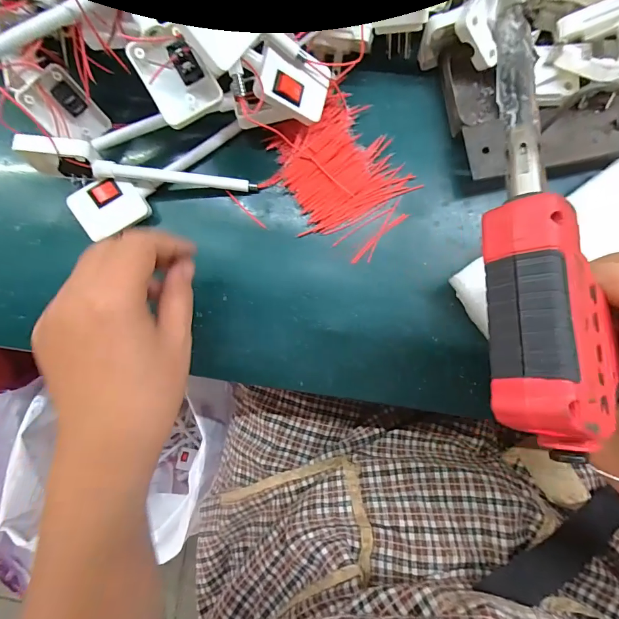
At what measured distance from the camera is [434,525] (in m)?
0.282

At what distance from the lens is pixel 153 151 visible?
301 mm

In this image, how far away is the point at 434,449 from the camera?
33.4cm

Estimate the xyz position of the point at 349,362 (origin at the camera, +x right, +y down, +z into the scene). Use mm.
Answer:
(29, 38, 272)

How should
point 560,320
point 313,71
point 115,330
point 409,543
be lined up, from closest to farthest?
point 560,320, point 115,330, point 313,71, point 409,543

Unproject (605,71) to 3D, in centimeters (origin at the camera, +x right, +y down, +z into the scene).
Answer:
(16.6, -13.3, 21.2)

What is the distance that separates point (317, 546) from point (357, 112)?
1.066 feet

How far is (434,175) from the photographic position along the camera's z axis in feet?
0.887

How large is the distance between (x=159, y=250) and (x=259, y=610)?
0.963ft

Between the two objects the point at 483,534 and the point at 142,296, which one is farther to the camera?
the point at 483,534

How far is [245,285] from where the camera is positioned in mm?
279

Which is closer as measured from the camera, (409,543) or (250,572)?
(409,543)

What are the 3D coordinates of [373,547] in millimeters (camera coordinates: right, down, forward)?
(49, 181, 289)

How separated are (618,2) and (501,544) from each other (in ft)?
1.145

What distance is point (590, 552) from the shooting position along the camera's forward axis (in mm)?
270

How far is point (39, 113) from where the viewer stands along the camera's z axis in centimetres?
25.6

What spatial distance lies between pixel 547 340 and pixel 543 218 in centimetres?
4.1

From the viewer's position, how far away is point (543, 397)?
0.399 ft

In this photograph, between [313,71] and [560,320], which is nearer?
[560,320]

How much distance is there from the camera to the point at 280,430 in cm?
35.5

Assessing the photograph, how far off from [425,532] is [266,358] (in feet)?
0.570

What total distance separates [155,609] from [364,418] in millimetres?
212

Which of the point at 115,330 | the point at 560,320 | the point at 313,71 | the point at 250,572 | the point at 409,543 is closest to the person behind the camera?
the point at 560,320
